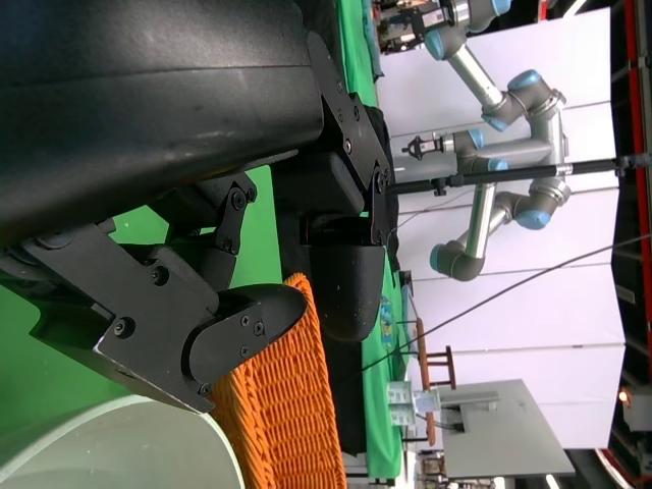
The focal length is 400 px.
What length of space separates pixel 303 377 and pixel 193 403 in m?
0.368

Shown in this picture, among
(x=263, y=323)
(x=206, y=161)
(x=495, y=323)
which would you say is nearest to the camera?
(x=206, y=161)

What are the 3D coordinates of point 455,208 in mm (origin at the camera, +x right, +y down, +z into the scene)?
(580, -176, 1878)

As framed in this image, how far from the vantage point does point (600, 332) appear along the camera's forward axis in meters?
1.847

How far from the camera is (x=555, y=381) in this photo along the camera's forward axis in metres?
1.951

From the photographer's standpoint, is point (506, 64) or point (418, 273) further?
point (418, 273)

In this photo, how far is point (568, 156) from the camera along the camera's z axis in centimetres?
156.8

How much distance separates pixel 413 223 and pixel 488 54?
80.6 cm

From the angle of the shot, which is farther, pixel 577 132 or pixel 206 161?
pixel 577 132

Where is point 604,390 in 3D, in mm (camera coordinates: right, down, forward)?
(1324, 707, 1912)

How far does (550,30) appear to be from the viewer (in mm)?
1621

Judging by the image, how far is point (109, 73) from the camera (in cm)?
5.3

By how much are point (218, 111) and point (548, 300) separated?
211.9cm

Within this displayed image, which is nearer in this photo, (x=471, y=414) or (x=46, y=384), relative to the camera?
(x=46, y=384)

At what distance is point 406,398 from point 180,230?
90.9 centimetres

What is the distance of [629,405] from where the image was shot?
3929 millimetres

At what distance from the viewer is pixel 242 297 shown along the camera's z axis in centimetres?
10.8

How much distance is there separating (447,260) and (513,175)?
0.756 metres

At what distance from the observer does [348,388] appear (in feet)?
2.970

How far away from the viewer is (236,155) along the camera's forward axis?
7.4cm

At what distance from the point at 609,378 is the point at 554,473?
1073 mm

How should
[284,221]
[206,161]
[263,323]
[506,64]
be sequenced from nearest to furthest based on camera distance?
[206,161] < [263,323] < [284,221] < [506,64]

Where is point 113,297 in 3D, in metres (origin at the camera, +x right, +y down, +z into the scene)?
(-0.040, 0.009, 0.072)
